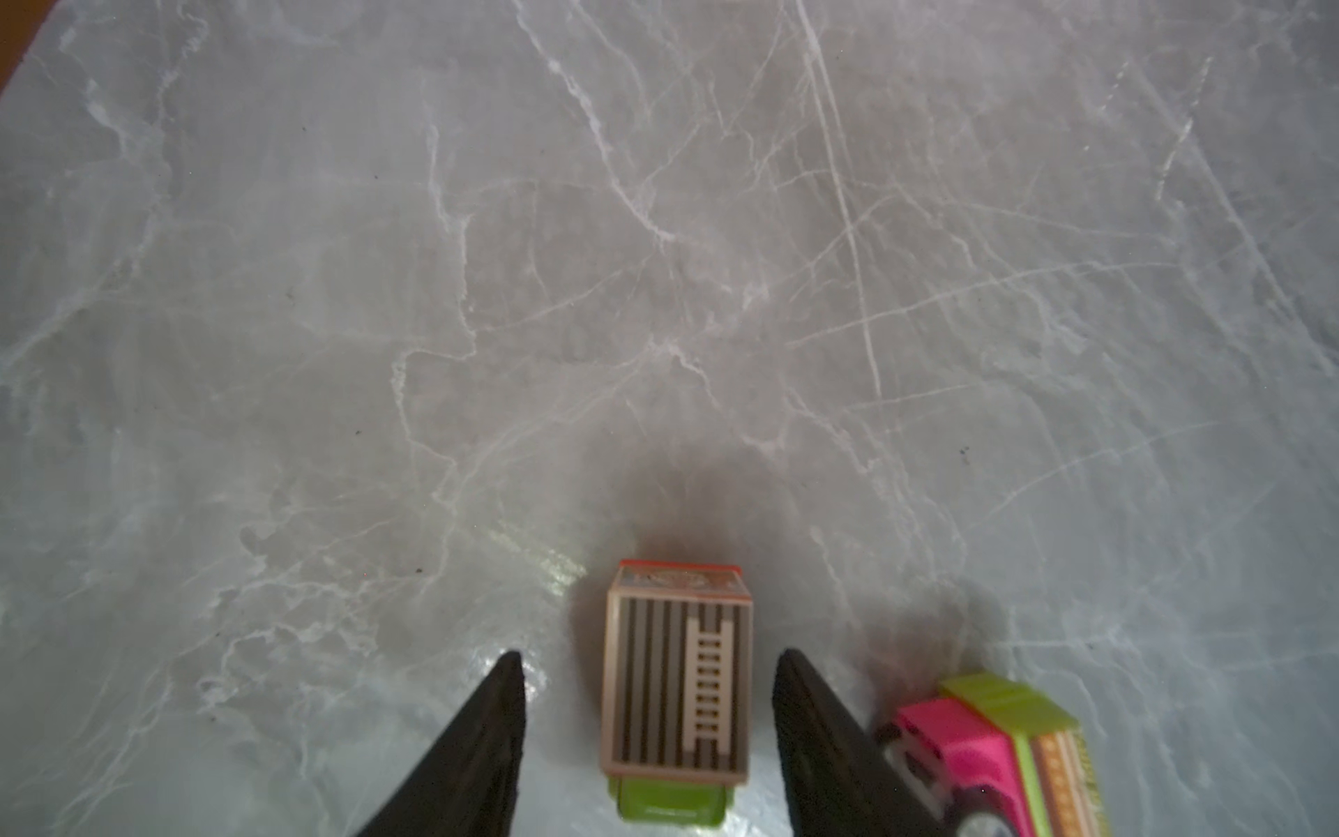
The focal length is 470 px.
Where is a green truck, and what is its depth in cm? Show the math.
Pixel: (678, 681)
Opposite edges: (603, 691), (750, 695)
Apparent size = sqrt((750 - 603)**2 + (695 - 691)**2) = 147 px
True size ~ 2.6 cm
Depth = focal length * true size / apparent size = 470 * 2.6 / 147 = 8.3 cm
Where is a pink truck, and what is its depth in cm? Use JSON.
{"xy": [992, 755], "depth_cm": 8.8}
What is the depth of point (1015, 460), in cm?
11.6
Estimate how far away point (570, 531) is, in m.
0.12
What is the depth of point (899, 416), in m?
0.12
